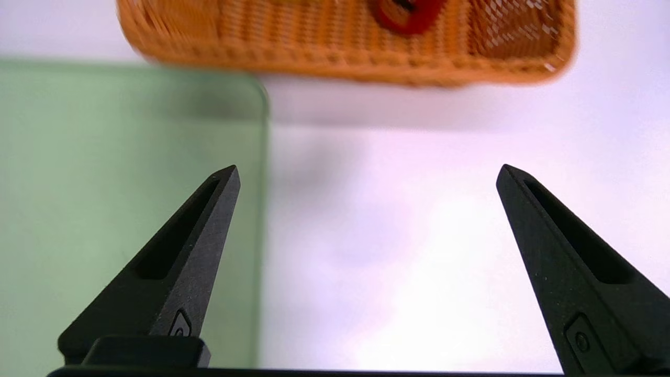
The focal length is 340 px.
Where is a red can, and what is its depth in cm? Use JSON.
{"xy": [405, 16], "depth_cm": 26.5}
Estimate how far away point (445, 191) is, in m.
0.299
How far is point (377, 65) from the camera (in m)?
0.208
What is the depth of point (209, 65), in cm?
20.4
